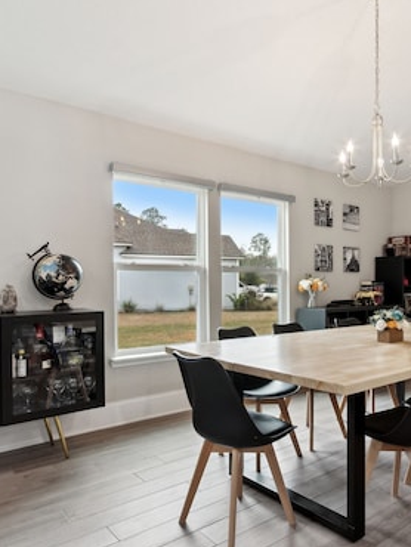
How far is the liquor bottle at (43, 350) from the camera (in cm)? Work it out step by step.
Endpoints: (38, 323), (48, 370)
True size ~ 33.6 cm
Size in pixels = sqrt((48 - 38)**2 + (370 - 323)**2) = 48 px
Focal length ~ 440 px
Distance = focal length * true size / size in pixels = 440 * 33.6 / 48 = 308.0 cm
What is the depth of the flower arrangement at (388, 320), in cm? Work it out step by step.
Endpoints: (369, 320), (407, 318)
True size ~ 24.8 cm
Size in pixels = sqrt((407 - 369)**2 + (320 - 318)**2) = 38 px
Distance = focal length * true size / size in pixels = 440 * 24.8 / 38 = 287.2 cm
